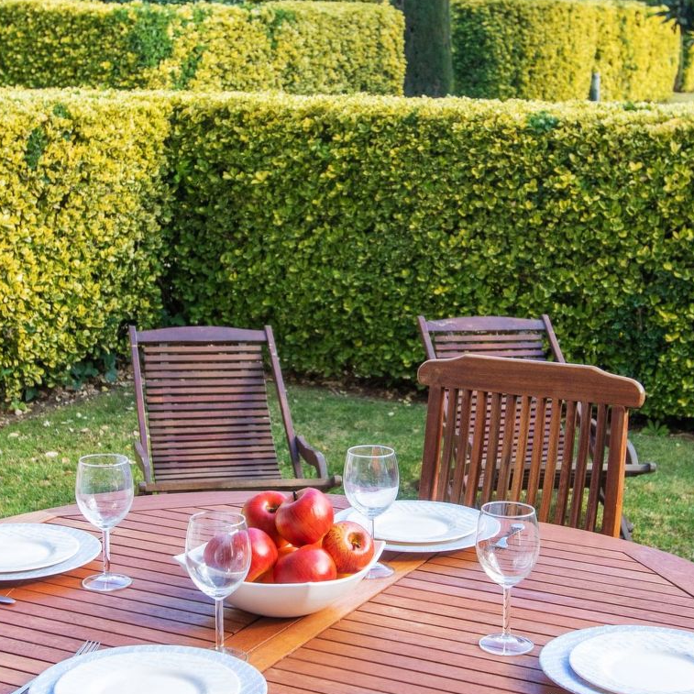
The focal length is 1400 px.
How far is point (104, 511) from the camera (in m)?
2.826
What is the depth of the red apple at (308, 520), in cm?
267.4
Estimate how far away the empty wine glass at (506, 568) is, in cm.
251.4
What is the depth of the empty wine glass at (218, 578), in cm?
243.6
